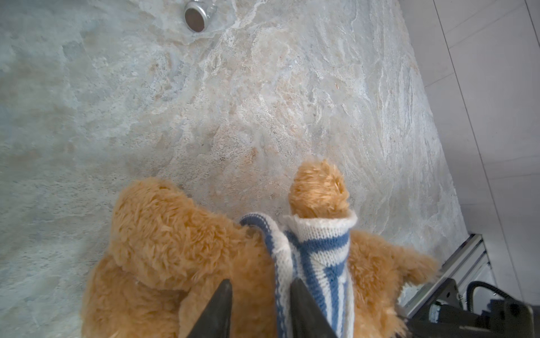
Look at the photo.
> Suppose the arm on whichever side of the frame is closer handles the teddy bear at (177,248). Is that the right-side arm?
no
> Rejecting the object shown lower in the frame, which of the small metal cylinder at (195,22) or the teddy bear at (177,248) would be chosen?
the small metal cylinder
